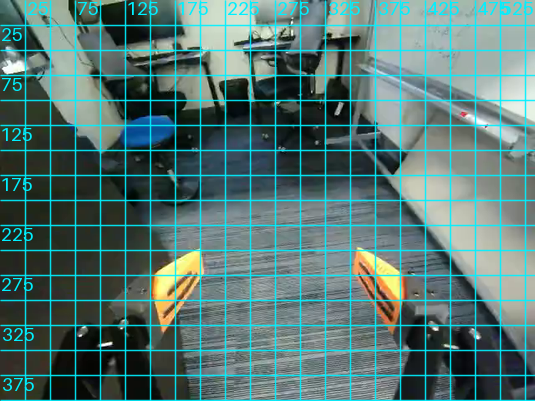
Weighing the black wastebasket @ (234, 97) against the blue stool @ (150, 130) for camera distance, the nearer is the blue stool.
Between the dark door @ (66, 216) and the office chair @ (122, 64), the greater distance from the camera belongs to the office chair.
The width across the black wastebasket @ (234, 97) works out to 1.0 ft.
